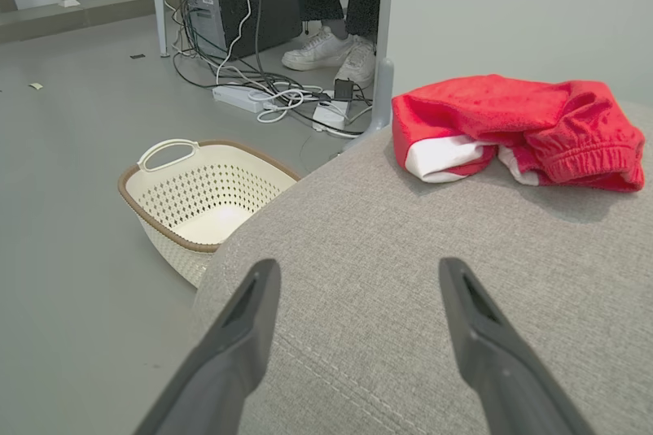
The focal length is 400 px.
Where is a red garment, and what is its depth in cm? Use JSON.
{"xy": [559, 132], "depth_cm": 23.9}
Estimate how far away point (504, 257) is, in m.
0.23
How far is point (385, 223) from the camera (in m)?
0.26
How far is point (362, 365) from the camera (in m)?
0.20
